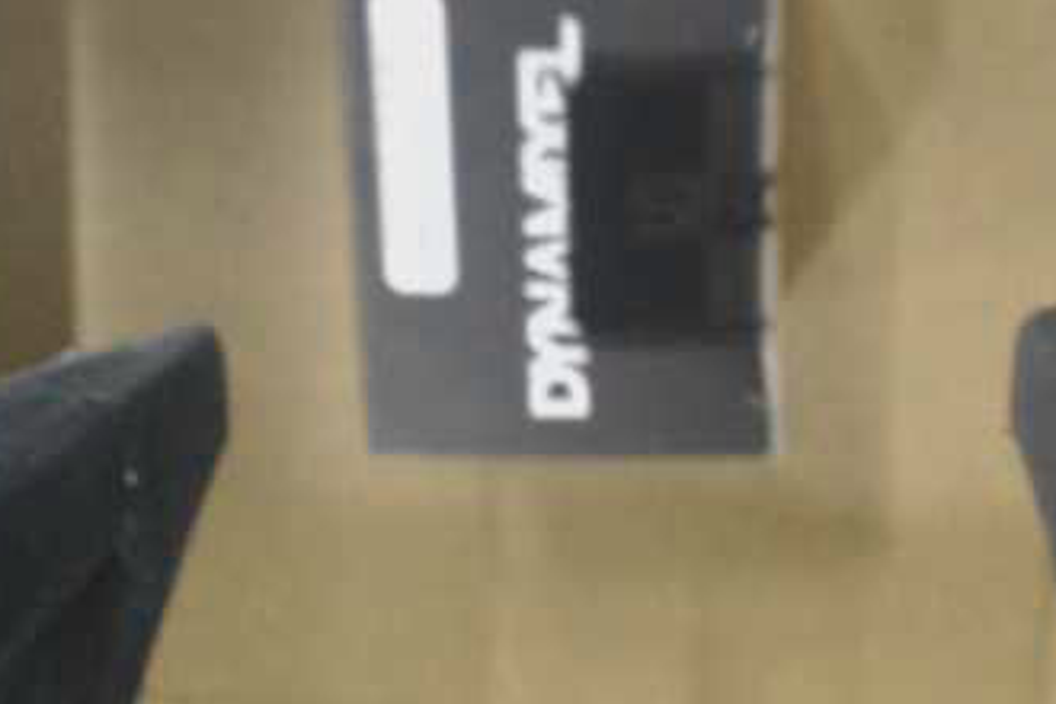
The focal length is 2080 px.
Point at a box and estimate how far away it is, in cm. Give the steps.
Location: (564, 177)
Edges: (351, 166), (773, 172)
Size in the image = sqrt((773 - 351)^2 + (172 - 166)^2) = 422 px
True size: about 4.8 cm
Distance = focal length * true size / size in the image = 2080 * 4.8 / 422 = 23.7 cm
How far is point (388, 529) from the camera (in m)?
0.308
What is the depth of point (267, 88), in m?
0.289
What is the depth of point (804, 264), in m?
0.289
